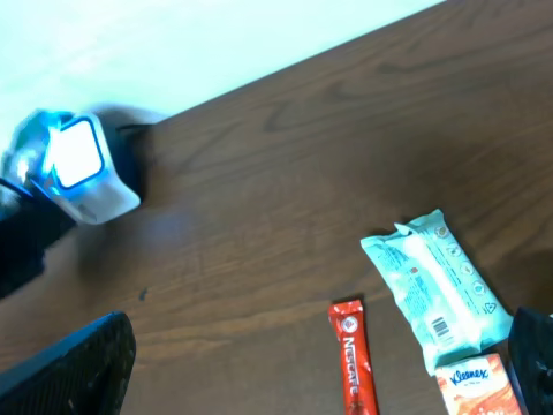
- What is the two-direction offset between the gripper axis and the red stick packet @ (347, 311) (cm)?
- Right by 3.1cm, down by 17.5cm
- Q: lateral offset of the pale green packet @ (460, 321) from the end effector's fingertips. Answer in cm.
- Right by 12.4cm
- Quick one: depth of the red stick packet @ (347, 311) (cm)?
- 36.5cm
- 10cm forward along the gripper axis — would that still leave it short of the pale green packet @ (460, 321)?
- Yes
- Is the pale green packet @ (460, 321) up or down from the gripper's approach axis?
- Down
